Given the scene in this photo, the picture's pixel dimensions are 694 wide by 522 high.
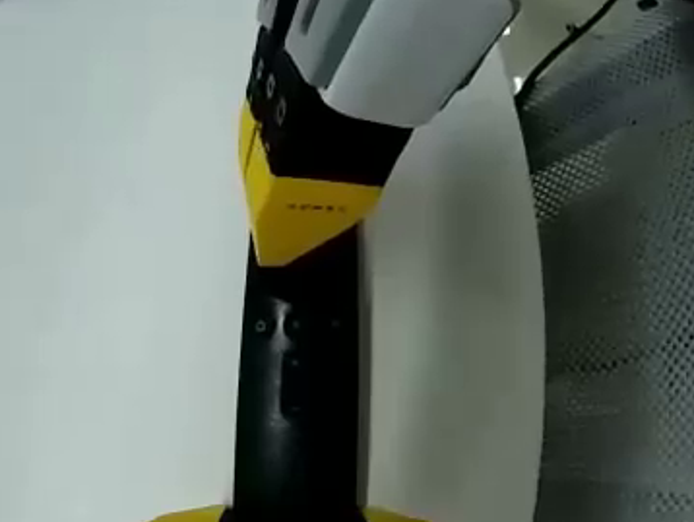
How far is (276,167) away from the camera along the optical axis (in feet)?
0.264

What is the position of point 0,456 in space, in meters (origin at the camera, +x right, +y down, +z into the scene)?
(-0.133, 0.074, 0.103)

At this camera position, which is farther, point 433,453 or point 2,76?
point 2,76

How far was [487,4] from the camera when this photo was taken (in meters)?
0.050

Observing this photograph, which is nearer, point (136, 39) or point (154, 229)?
point (154, 229)

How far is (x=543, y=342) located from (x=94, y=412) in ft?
0.574

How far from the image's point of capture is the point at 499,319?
15.3cm

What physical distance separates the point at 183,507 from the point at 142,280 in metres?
0.084

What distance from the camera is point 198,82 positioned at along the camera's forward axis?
0.601 feet

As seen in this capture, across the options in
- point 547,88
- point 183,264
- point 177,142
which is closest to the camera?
point 183,264

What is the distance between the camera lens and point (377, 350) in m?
0.142

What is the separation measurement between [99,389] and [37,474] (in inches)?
1.78

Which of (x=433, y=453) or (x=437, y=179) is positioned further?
(x=437, y=179)

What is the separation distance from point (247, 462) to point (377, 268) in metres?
0.083

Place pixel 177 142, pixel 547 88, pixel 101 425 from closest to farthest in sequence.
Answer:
1. pixel 101 425
2. pixel 177 142
3. pixel 547 88

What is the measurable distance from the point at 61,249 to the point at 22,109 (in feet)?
0.362

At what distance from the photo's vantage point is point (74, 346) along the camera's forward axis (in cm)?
12.6

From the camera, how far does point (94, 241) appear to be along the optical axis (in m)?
0.144

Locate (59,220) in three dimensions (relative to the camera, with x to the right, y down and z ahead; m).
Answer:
(-0.123, -0.021, 0.145)

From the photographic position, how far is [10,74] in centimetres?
18.0

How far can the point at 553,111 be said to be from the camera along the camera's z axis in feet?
0.626

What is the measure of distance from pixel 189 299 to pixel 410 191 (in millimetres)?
99

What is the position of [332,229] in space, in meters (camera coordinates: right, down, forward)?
(-0.004, -0.008, 0.104)
